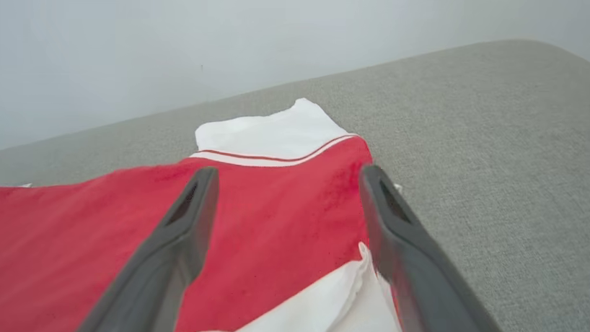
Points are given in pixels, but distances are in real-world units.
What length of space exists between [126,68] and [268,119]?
39.8 cm

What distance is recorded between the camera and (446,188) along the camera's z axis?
0.826 ft

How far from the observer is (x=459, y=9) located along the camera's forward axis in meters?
0.576

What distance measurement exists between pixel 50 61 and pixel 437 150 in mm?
669

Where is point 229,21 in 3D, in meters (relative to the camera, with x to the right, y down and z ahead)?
(-0.109, -0.242, 0.591)

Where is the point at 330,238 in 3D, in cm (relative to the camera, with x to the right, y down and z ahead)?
(2.4, 4.9, 23.9)

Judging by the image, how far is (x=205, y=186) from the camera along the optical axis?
0.332 feet

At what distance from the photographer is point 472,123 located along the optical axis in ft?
1.008

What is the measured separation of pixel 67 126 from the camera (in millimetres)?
695

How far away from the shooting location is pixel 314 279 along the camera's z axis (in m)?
0.219

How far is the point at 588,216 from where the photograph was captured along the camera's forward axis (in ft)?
0.692

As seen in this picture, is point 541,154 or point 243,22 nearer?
point 541,154

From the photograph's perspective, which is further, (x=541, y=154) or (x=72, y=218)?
(x=72, y=218)

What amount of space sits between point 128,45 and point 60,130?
239mm

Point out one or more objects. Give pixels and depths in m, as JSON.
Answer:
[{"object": "garment", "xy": [77, 255], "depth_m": 0.273}]

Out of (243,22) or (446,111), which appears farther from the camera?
(243,22)

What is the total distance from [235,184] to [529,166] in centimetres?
22.7

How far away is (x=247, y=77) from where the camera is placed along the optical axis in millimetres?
645
